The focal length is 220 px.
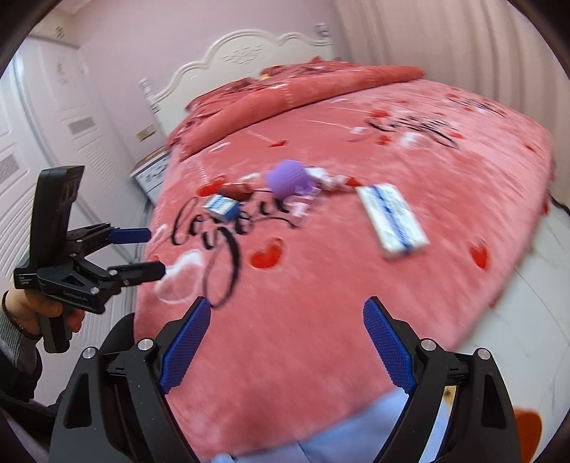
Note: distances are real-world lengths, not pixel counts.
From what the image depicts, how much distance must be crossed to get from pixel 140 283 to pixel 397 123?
0.678 metres

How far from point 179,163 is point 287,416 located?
93.6 centimetres

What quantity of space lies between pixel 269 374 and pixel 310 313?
7.7 centimetres

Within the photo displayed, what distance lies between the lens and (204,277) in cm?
29.9

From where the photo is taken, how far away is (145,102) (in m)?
1.350

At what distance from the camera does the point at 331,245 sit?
274 mm

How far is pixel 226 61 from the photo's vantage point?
4.640 feet

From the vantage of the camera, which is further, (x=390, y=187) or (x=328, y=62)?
(x=328, y=62)

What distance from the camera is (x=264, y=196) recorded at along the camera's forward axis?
40.9cm

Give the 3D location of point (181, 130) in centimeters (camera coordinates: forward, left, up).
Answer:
(110.6, 61.6, 66.7)

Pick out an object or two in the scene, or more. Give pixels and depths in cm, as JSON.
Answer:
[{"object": "wrappers", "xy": [331, 182], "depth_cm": 32.7}, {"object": "headboard", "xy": [242, 57], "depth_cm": 144.4}, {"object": "long white box", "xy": [393, 220], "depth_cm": 24.8}]

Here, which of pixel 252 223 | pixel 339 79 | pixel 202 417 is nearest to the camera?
pixel 202 417

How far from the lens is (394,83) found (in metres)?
0.952

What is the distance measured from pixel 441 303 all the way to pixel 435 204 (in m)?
0.157

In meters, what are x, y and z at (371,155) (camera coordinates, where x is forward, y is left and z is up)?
(0.410, -0.182, 0.181)

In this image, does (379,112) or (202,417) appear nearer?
(202,417)

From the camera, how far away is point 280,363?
0.194 metres

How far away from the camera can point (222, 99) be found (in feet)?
3.476
